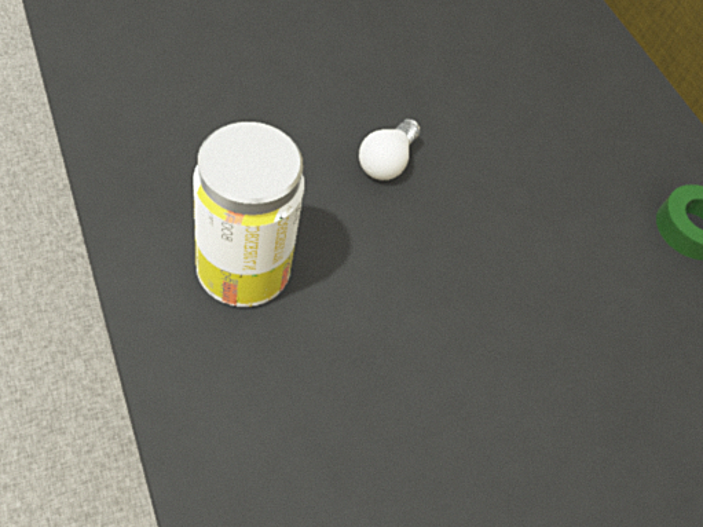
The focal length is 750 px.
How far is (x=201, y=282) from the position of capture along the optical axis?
506 millimetres

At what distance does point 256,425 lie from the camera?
467mm

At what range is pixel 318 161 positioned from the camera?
588 mm

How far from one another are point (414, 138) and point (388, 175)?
0.143 ft

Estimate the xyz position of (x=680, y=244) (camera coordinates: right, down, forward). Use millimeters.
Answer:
(253, -15, 590)

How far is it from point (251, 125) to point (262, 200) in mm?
53

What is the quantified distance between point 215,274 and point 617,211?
1.081ft

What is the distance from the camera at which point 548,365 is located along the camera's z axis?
52.3cm

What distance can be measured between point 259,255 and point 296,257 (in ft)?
0.283

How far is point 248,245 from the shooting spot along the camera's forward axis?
1.450ft

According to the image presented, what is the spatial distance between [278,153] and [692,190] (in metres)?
0.359

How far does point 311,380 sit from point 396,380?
0.057 m

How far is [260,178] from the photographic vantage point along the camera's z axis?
0.419 meters

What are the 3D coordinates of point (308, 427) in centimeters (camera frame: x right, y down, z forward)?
(-2.7, 10.3, 47.2)

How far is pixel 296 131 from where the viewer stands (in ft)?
1.973

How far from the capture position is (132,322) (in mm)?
491

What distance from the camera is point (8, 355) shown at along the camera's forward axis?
4.531 ft

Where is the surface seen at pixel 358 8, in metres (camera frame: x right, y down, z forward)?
(0.006, -0.233, 0.692)
